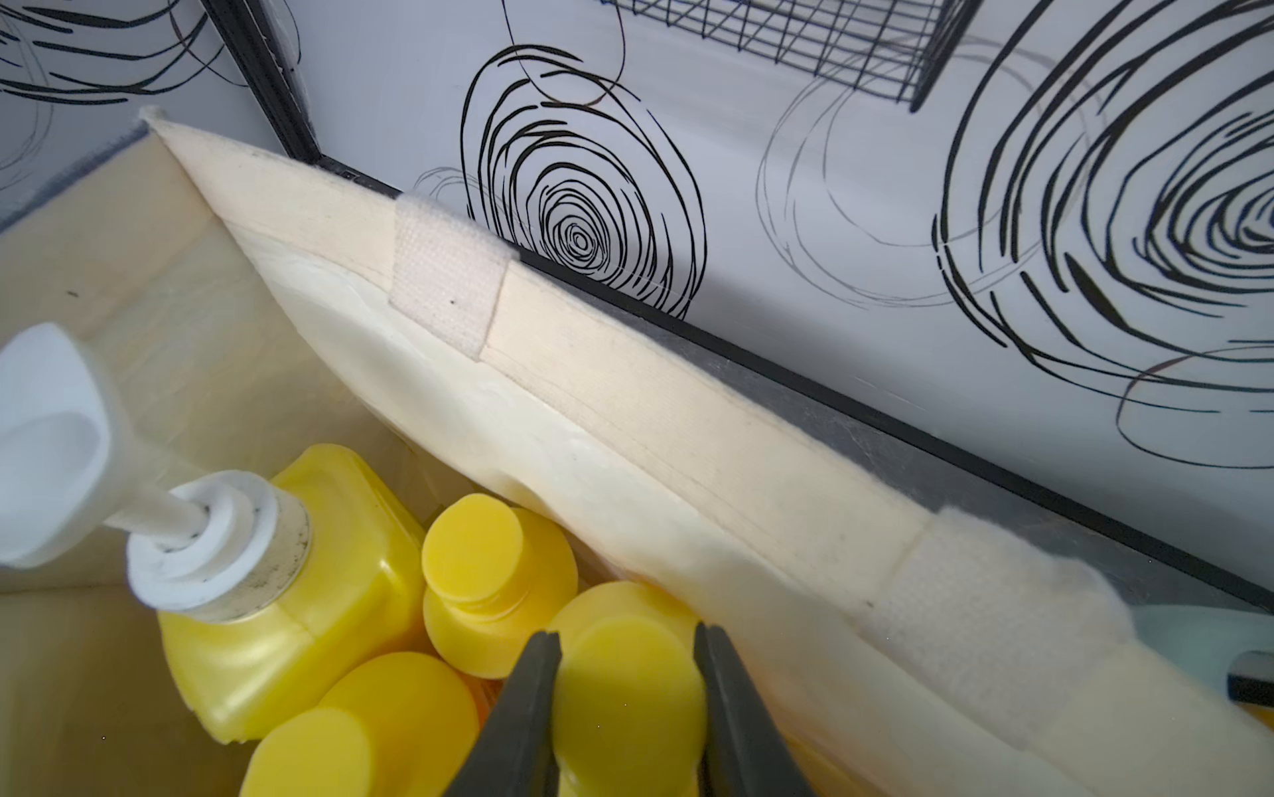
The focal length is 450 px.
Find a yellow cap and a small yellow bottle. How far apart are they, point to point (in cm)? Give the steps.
Yellow cap: at (312, 759), depth ≈ 10.0 cm
Small yellow bottle: at (630, 699), depth ≈ 7.6 cm
Difference across the image ≈ 7.6 cm
Depth difference = 10.0 − 7.6 = 2.4 cm
Total distance = √(difference across the image² + depth difference²) = √(7.6² + 2.4²) = 8.0 cm
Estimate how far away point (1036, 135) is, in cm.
27.1
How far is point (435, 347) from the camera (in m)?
0.144
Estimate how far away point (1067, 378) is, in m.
0.356
